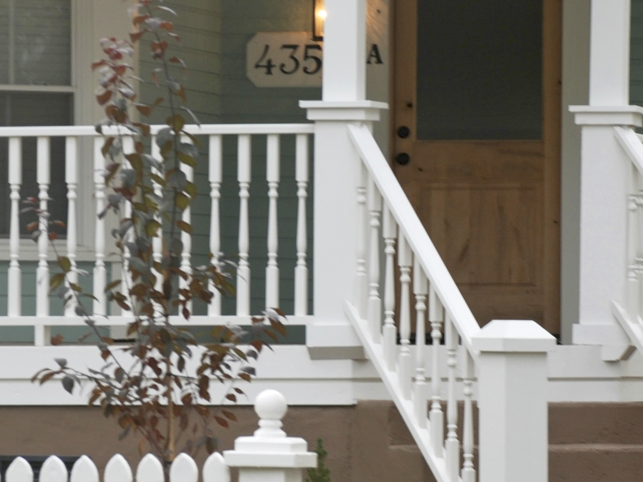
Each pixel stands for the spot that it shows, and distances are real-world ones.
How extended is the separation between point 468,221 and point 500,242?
221 mm

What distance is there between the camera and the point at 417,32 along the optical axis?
69.9ft

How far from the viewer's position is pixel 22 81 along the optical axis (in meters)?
19.4

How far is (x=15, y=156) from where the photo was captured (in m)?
15.5

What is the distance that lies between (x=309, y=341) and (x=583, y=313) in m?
1.26

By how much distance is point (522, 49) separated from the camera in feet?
69.4

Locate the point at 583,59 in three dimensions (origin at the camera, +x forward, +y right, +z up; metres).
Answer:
(20.75, 1.48, 1.03)

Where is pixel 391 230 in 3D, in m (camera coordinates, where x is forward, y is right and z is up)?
(15.03, 0.29, 0.04)

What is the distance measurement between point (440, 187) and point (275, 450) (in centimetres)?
1182

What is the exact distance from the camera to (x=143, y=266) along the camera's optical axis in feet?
40.6

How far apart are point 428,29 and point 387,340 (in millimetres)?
6732

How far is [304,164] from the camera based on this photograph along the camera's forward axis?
50.0ft

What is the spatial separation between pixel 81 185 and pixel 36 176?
1.67ft

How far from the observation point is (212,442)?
1183 centimetres

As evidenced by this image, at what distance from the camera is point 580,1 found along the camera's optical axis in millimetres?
20695

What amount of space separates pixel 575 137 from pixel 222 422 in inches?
329

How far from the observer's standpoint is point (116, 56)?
12202mm

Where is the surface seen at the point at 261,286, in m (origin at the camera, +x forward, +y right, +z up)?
(20.76, -0.34, -0.26)
